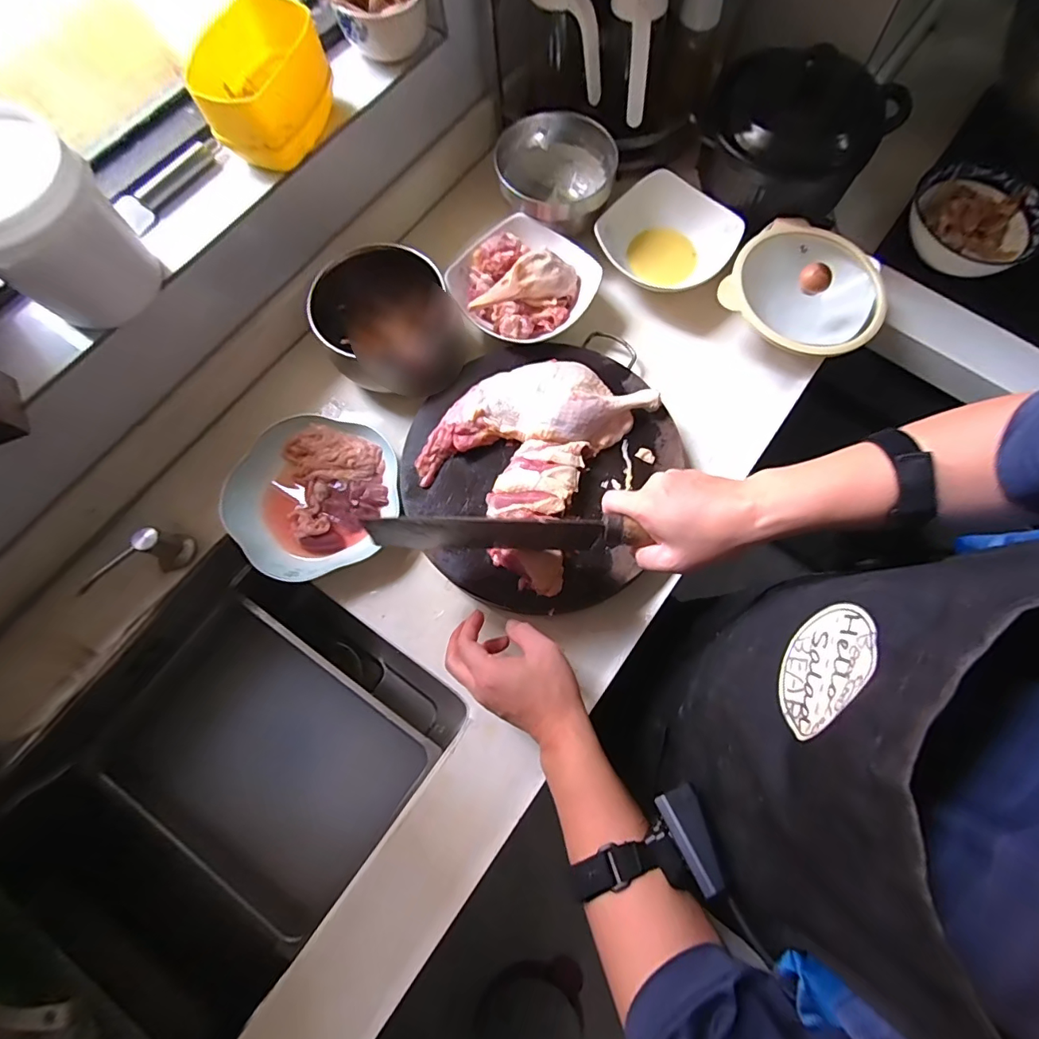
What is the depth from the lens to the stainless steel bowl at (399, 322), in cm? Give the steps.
Edges: (353, 252), (426, 398)
True span parallel to the image plane ≈ 19.9 cm
Span in the image = √((426 − 353)² + (398 − 252)²) = 163 px
Focal length ≈ 490 px
Distance from the camera = focal length × true span ÷ span in the image = 490 × 19.9 ÷ 163 = 59.8 cm
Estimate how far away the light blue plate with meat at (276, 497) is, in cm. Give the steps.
Edges: (219, 502), (400, 502)
True span parallel to the image plane ≈ 21.2 cm
Span in the image = 400 − 219 = 181 px
Distance from the camera = focal length × true span ÷ span in the image = 490 × 21.2 ÷ 181 = 57.4 cm
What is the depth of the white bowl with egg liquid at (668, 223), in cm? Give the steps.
Edges: (617, 200), (719, 273)
True span parallel to the image plane ≈ 17.0 cm
Span in the image = √((719 − 617)² + (273 − 200)²) = 125 px
Distance from the camera = focal length × true span ÷ span in the image = 490 × 17.0 ÷ 125 = 66.6 cm
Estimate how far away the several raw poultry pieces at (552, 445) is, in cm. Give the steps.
Edges: (590, 367), (493, 563)
True span parallel to the image plane ≈ 24.6 cm
Span in the image = √((590 − 493)² + (563 − 367)²) = 219 px
Distance from the camera = focal length × true span ÷ span in the image = 490 × 24.6 ÷ 219 = 55.0 cm
